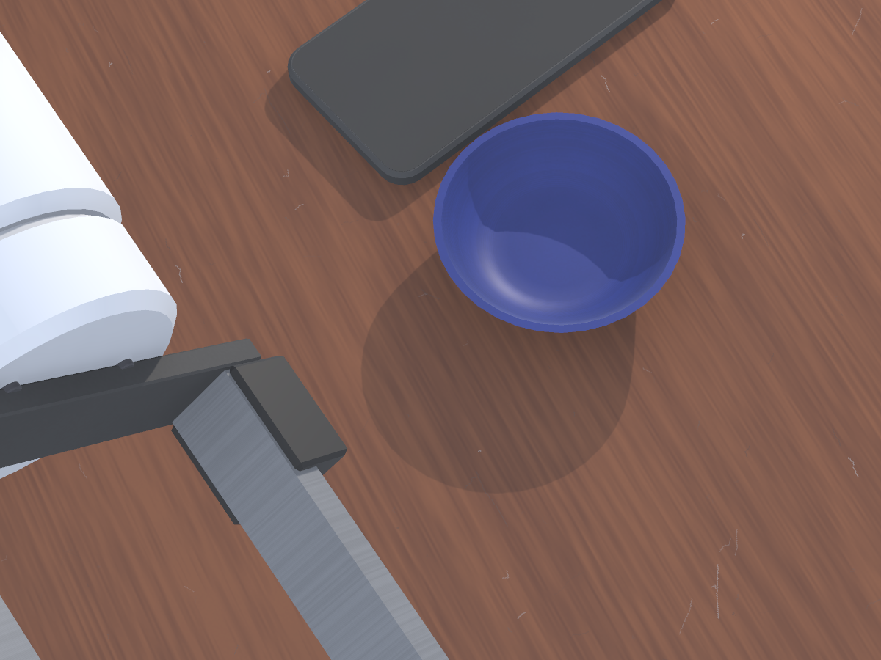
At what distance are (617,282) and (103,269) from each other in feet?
1.20

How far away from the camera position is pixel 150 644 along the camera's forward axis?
679 mm

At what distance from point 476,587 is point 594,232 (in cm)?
14.4

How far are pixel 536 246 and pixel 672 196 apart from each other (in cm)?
5.4

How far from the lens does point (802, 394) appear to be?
713mm

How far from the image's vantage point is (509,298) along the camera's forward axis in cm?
72.5

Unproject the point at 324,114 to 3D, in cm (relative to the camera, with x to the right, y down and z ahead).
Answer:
(-4.4, -8.3, 76.4)

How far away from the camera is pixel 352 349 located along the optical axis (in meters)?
0.72

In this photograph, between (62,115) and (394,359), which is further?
(62,115)

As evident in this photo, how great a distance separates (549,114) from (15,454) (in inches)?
14.91

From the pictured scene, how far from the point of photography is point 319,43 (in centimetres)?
77.4

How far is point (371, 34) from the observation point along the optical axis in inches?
30.53

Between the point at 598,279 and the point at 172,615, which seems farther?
the point at 598,279

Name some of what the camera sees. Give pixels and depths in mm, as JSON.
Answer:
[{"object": "bowl", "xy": [559, 222], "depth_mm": 742}]

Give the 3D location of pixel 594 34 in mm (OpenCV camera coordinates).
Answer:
(60, -114, 773)

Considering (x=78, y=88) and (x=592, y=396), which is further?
(x=78, y=88)

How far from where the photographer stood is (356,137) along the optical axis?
29.74 inches

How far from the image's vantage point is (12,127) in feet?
1.29
